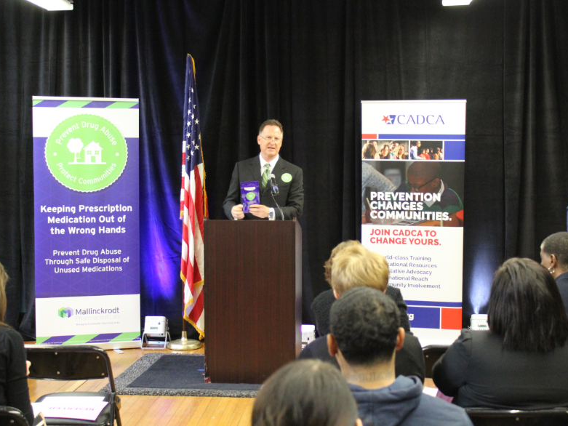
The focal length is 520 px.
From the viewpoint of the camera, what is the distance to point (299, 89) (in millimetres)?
4979

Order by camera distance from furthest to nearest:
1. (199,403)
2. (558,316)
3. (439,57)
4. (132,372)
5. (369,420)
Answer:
(439,57) → (132,372) → (199,403) → (558,316) → (369,420)

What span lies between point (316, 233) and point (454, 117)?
64.7 inches

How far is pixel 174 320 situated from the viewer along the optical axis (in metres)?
5.09

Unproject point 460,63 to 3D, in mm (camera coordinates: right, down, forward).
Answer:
(1654, -1404, 4815)

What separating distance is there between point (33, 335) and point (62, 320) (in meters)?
0.80

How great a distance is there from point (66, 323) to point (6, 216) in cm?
140

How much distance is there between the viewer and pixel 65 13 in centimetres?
513

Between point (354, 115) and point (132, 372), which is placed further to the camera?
point (354, 115)

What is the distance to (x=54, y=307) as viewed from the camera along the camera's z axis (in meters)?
4.50

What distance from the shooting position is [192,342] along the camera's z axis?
478cm

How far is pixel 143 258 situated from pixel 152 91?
165 cm

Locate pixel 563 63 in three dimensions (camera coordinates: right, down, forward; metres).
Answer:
(2.55, -1.37, 4.67)

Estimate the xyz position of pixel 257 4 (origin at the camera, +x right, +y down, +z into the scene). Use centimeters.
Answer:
(-26, -200, 495)

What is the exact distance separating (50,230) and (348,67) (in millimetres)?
3066

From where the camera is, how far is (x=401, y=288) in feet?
14.9

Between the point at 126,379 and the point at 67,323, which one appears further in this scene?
the point at 67,323

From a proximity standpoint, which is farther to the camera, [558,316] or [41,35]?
[41,35]

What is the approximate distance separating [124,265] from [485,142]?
3.51m

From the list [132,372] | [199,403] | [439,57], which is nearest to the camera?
[199,403]

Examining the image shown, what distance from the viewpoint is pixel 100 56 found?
5.15 meters

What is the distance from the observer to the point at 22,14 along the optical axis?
5.16m

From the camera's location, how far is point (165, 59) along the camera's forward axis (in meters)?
5.12
